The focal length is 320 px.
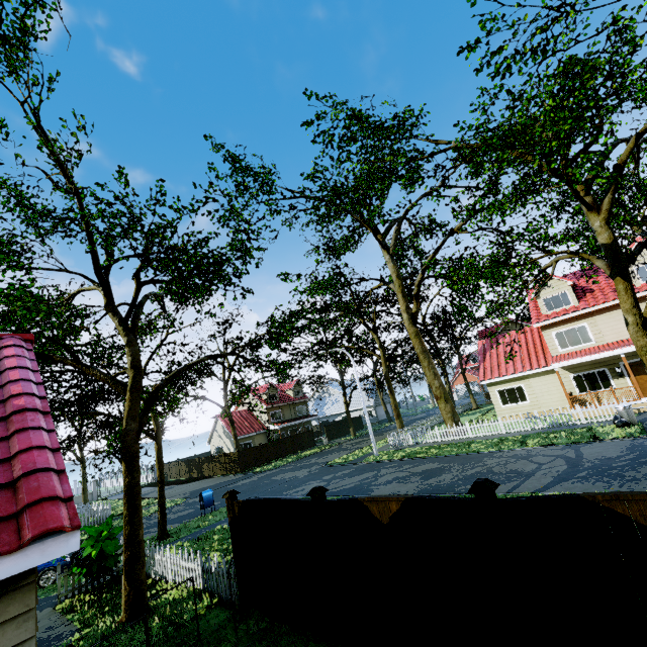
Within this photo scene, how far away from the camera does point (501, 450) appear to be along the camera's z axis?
1747 cm

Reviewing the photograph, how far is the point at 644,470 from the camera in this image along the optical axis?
34.2ft

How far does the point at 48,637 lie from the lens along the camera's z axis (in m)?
8.32

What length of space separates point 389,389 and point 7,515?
33.1m

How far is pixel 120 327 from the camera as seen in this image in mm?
9891

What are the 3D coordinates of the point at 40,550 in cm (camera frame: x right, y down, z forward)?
(-286, 230, 327)

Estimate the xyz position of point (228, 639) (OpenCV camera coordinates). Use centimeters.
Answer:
(-189, 632, 647)

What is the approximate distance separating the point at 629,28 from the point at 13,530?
11.3 metres

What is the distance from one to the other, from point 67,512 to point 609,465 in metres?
15.6

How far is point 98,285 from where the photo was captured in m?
11.8

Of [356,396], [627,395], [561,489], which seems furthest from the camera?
[356,396]

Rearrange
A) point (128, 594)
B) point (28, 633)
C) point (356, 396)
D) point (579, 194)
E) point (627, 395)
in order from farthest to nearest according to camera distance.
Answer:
point (356, 396)
point (627, 395)
point (579, 194)
point (128, 594)
point (28, 633)

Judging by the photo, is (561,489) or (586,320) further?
(586,320)

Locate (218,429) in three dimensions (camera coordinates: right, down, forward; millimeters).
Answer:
(-13837, 13971, 42781)

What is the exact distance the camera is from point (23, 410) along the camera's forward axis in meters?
4.62

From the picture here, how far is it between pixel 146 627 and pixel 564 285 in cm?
2668

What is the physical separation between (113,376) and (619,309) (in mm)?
27085

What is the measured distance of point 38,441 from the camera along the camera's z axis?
4.22 metres

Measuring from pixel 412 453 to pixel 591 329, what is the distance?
558 inches

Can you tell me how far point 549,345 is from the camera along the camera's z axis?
73.6 feet

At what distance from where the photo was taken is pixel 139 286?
9.89 m

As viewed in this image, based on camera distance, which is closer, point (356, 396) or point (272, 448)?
point (272, 448)

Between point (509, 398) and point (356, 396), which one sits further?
point (356, 396)
